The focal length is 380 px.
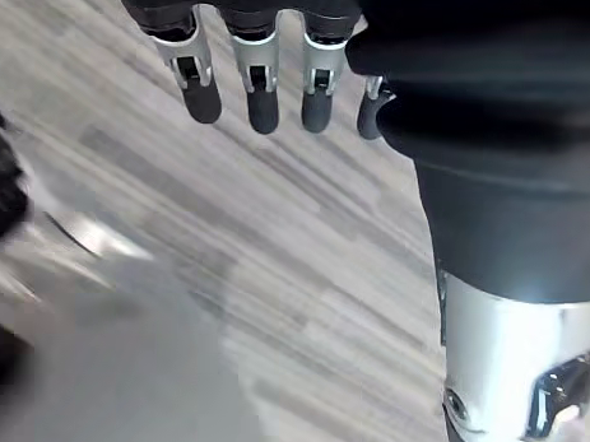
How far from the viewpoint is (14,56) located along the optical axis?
43.2cm

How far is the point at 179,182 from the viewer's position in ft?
1.631

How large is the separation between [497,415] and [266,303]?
1.526ft

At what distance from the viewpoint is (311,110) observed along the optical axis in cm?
18.3

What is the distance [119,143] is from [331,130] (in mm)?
297

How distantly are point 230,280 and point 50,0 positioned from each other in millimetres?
413

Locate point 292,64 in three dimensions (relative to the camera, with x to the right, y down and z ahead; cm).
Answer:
(-0.3, -23.1, 54.7)

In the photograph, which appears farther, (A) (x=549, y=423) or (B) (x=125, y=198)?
(B) (x=125, y=198)

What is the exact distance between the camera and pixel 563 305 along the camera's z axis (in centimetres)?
6.5

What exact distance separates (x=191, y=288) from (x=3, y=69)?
1.124 feet

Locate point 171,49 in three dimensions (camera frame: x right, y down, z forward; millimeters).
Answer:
(-45, -62, 134)

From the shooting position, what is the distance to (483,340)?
0.253ft

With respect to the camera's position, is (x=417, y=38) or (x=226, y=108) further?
(x=226, y=108)

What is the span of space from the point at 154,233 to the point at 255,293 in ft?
0.518

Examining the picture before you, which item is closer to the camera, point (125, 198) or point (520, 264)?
point (520, 264)

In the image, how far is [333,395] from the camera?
1.881 feet

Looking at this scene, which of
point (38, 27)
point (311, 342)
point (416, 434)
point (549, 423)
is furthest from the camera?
point (416, 434)

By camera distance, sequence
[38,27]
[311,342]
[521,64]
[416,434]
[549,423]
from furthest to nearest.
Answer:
[416,434] → [311,342] → [38,27] → [549,423] → [521,64]

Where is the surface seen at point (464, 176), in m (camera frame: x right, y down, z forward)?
(0.028, -0.007, 0.062)

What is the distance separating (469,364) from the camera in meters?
0.083

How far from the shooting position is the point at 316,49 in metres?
0.143

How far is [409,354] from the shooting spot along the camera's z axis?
0.615m

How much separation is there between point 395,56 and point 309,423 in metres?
0.590
